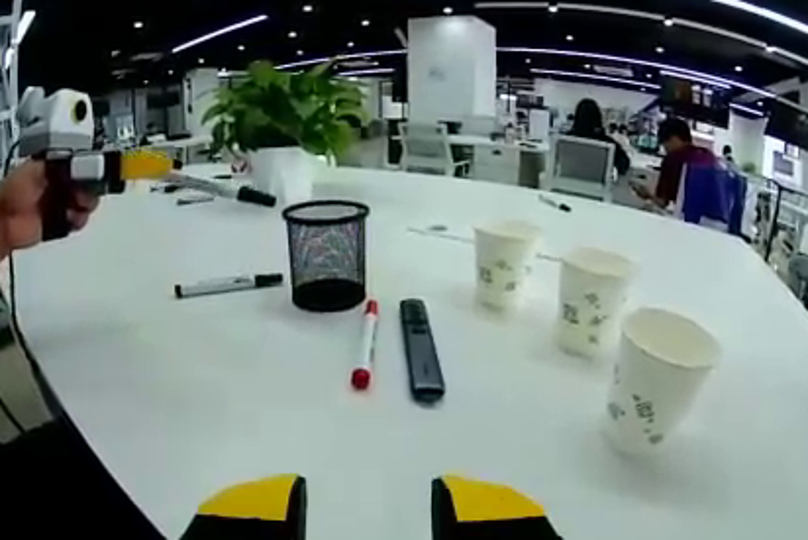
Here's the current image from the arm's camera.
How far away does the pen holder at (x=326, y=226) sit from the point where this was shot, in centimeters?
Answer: Estimated at 38.5 cm.
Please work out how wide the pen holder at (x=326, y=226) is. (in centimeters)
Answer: Something like 7.3 cm.
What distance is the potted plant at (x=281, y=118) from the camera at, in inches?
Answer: The potted plant at (x=281, y=118) sits about 31.1 in away.
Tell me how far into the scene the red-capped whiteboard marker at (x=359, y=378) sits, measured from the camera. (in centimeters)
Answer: The camera is 30.2 cm from the red-capped whiteboard marker at (x=359, y=378).
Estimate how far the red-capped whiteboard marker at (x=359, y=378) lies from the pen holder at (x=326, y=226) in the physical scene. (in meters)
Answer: roughly 0.153 m
